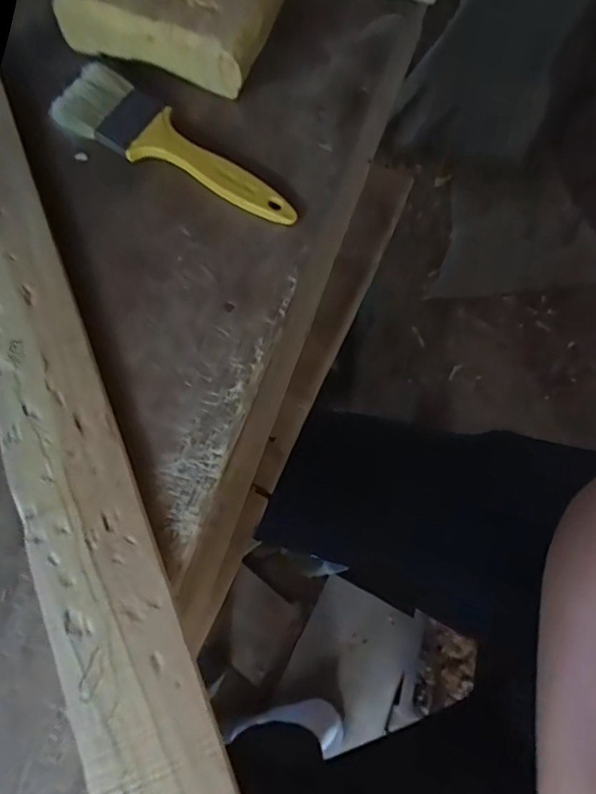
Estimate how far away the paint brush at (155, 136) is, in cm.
36.3
